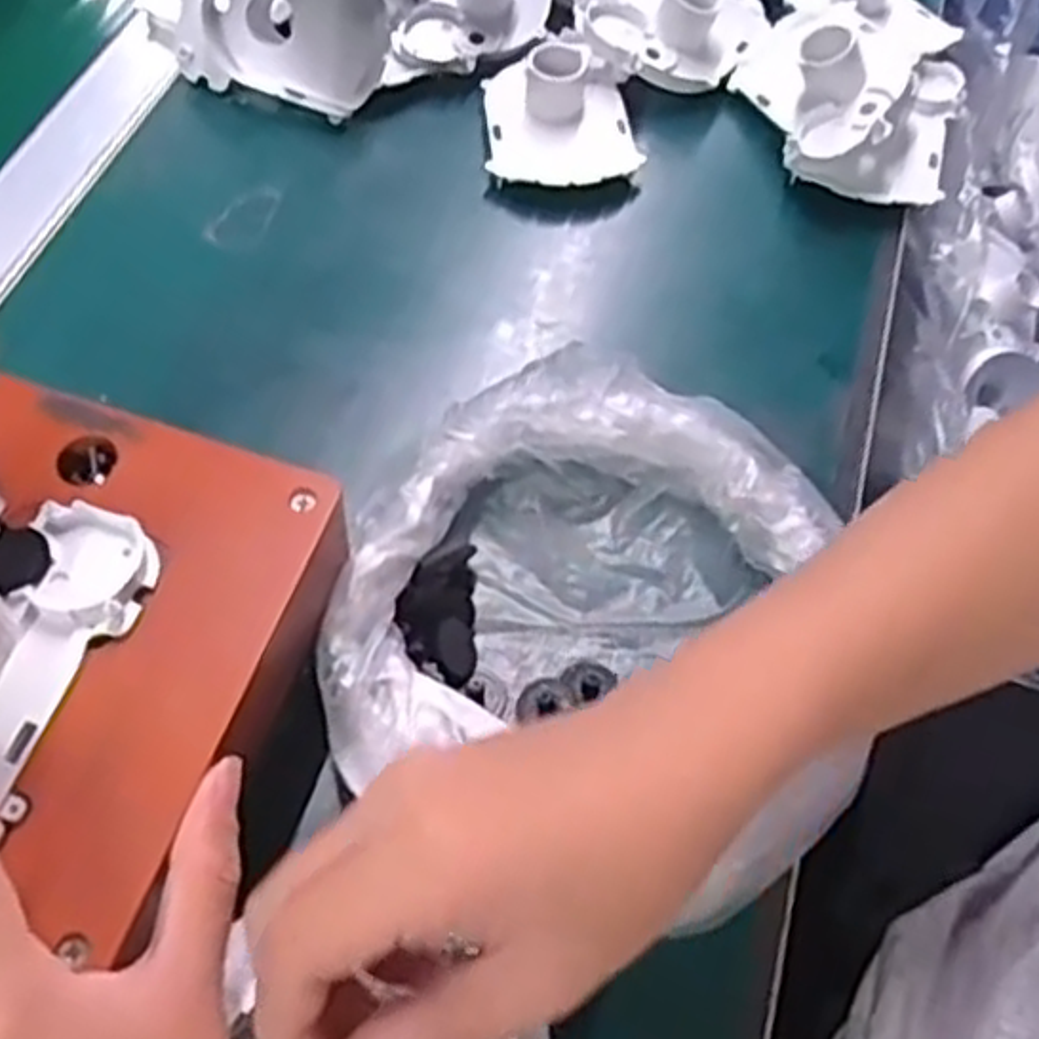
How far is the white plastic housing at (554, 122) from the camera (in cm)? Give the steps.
Edges: (485, 160), (645, 160)
Real span ≈ 7.4 cm
Span in the image = 645 - 485 = 160 px
Focal length ≈ 1180 px
Distance = focal length · real span / span in the image = 1180 · 7.4 / 160 = 54.6 cm
